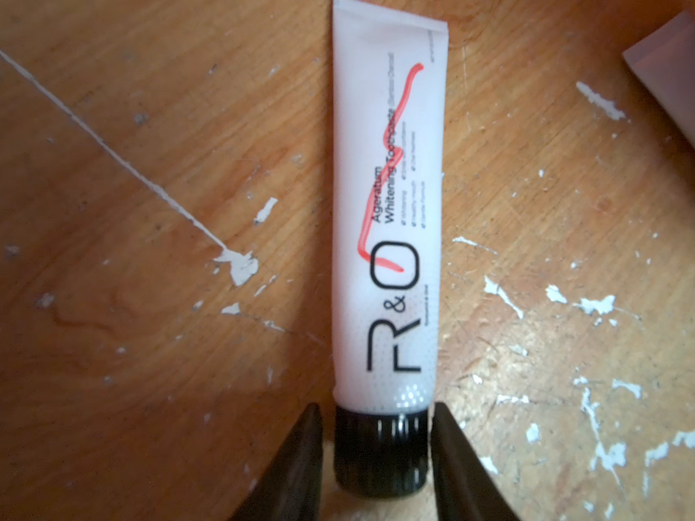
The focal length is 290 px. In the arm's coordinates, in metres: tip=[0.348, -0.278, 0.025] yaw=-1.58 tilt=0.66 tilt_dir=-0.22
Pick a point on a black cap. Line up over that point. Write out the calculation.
Black cap: at (379, 450)
Going straight down, the gripper lands at: (373, 419)
Gap right in the image ≈ -0.001 m
Gap up in the image ≈ -0.003 m
Image right, in the arm's axes = (cos(yaw), sin(yaw)) = (cos(-1.58), sin(-1.58)) = (-0.009, -1.000)
Image up, in the arm's axes = (-sin(yaw), cos(yaw)) = (1.000, -0.009)
Move = gap right × image right + gap up × image up = -0.001 × (-0.009, -1.000) + (-0.003) × (1.000, -0.009) = (-0.003, 0.001) m
Goal = tip + move = (0.348, -0.278) + (-0.003, 0.001) = (0.345, -0.277) m
Length of the move = √((-0.003)² + 0.001²) = 0.003 m
Lined up already (within 0.02 m)? 0.003 < 0.02, so yes
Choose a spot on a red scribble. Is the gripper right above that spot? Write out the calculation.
Red scribble: at (386, 148)
Going straight down, the gripper lands at: (373, 419)
Gap right in the image ≈ 0.001 m
Gap up in the image ≈ 0.081 m
Image right, in the arm's axes = (cos(yaw), sin(yaw)) = (cos(-1.58), sin(-1.58)) = (-0.009, -1.000)
Image up, in the arm's axes = (-sin(yaw), cos(yaw)) = (1.000, -0.009)
Move = gap right × image right + gap up × image up = 0.001 × (-0.009, -1.000) + 0.081 × (1.000, -0.009) = (0.081, -0.002) m
Goal = tip + move = (0.348, -0.278) + (0.081, -0.002) = (0.429, -0.280) m
Length of the move = √(0.081² + (-0.002)²) = 0.081 m
Lined up (within 0.02 m)? 0.081 ≥ 0.02, so no
